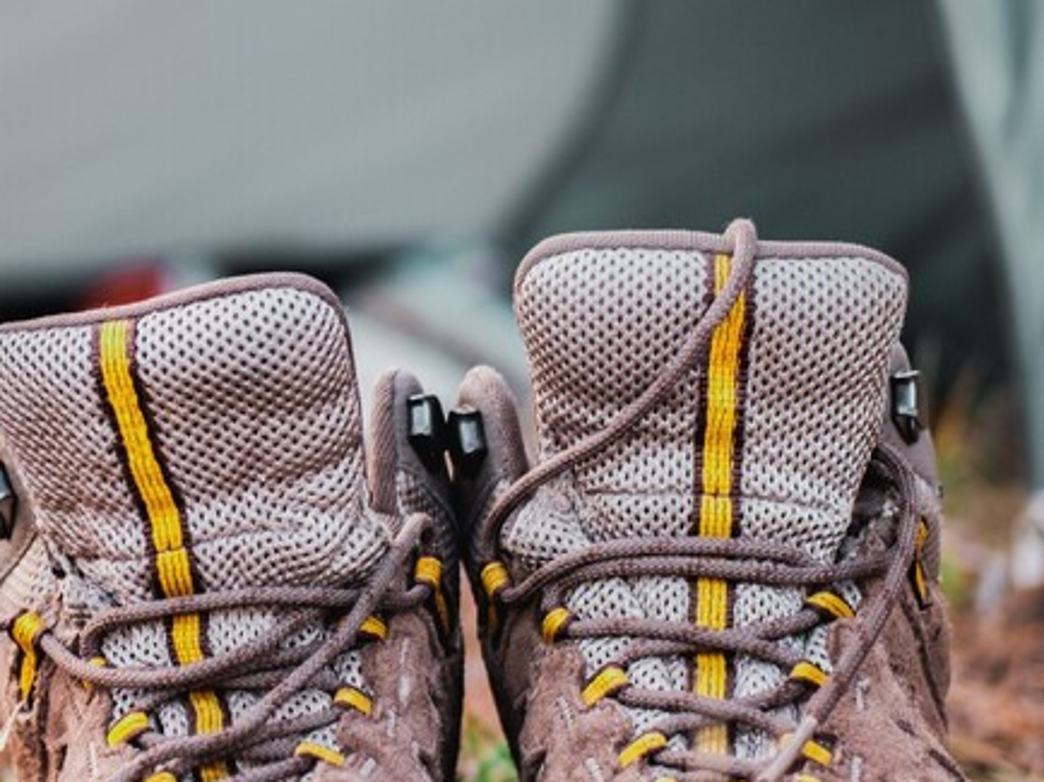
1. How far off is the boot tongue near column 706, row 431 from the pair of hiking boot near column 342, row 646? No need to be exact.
approx 90 mm
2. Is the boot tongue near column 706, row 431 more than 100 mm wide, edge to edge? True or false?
false
